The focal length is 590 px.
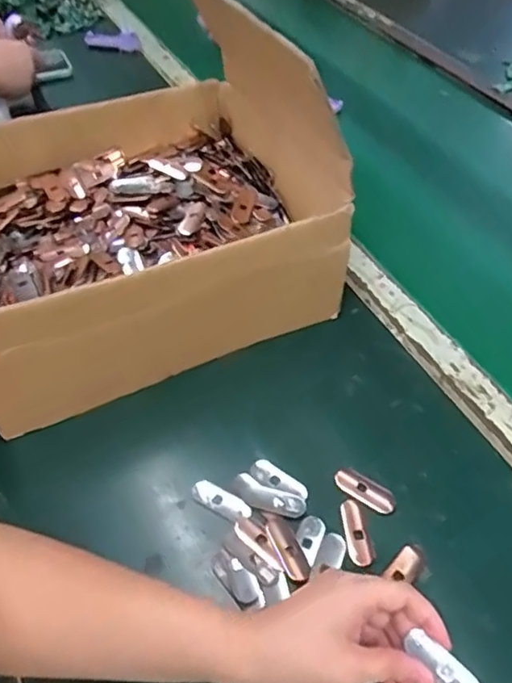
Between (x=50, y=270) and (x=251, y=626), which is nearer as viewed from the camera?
(x=251, y=626)

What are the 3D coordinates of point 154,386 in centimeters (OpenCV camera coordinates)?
(-9.3, 4.1, 54.1)

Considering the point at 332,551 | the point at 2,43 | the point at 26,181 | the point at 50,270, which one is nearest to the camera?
the point at 332,551

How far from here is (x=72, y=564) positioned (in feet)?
1.282

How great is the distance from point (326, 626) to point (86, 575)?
0.156m

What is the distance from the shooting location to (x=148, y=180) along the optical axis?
630mm

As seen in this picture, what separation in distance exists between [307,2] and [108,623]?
4.048 ft

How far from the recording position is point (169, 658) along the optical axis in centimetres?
37.4

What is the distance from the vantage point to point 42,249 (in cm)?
59.1

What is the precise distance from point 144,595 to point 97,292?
0.211m

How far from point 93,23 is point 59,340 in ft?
2.547

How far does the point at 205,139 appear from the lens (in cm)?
67.8

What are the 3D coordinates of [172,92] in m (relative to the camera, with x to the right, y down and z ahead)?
(-0.094, -0.282, 0.651)

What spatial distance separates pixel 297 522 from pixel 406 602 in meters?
0.106

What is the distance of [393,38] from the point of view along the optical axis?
3.494 ft

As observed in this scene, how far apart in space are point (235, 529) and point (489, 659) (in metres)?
0.211

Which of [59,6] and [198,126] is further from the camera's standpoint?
[59,6]

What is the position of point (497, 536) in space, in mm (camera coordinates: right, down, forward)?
(191, 154, 474)

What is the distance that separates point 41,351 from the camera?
0.451 metres

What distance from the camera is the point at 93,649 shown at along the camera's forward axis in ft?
1.219

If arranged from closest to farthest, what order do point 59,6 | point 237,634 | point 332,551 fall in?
point 237,634
point 332,551
point 59,6

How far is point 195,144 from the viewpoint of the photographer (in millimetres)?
664

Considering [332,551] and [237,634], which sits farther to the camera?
[332,551]
